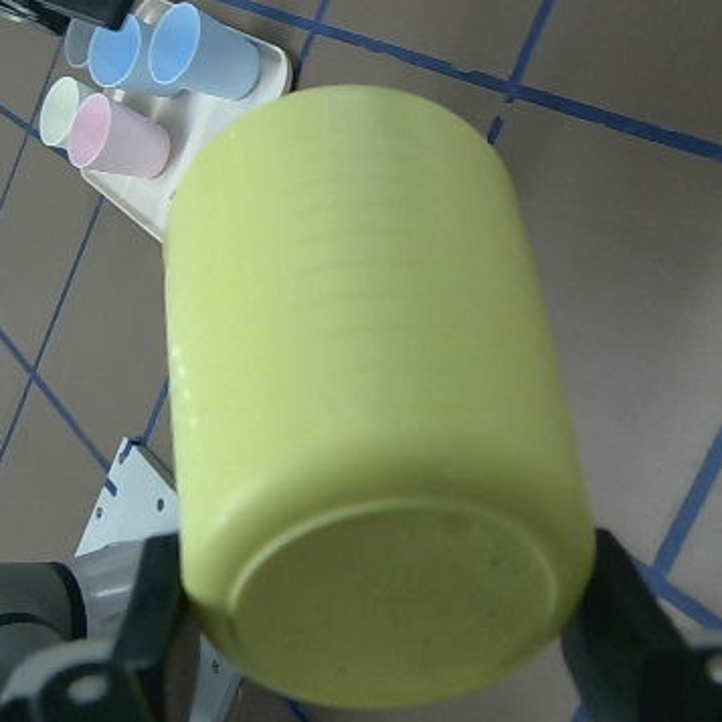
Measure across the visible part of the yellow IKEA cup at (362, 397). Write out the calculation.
Physical size ~ 5.9 cm
Endpoints: (175, 436), (553, 358)
Apparent size = sqrt((553 - 175)**2 + (436 - 358)**2) = 386 px
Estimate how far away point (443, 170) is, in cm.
16.1
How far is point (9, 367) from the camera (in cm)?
113.6
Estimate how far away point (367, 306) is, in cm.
13.5
